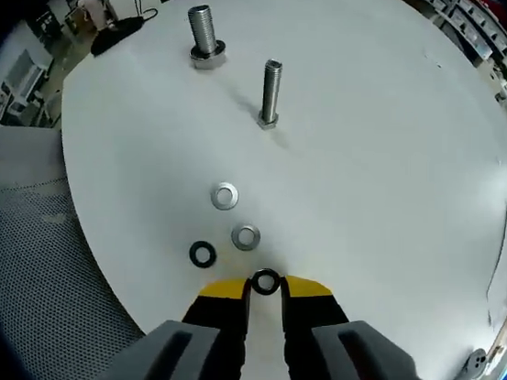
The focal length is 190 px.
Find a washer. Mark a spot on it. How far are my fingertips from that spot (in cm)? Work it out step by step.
Where the fingertips would meet: at (270, 269), depth ≈ 12.8 cm
Washer: at (240, 227), depth ≈ 13.3 cm
Forward = object depth - fingertip depth = 13.3 - 12.8 = 0.5 cm
Right of the fingertips ≈ -2.1 cm
Down from the fingertips ≈ -3.0 cm
Straight-line distance = sqrt(forward^2 + right^2 + down^2) = sqrt(0.5^2 + (-2.1)^2 + (-3.0)^2) = 3.7 cm
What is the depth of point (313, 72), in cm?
16.2
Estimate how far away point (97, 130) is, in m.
0.152
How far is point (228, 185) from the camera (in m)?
0.139
